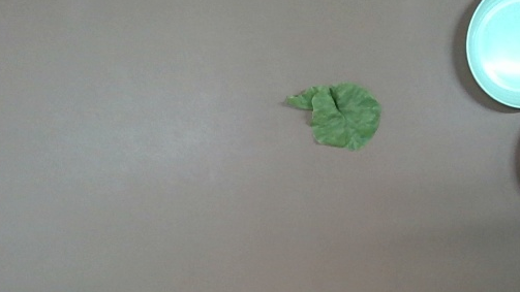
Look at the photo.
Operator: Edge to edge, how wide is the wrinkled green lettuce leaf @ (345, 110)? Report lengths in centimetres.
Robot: 10.4
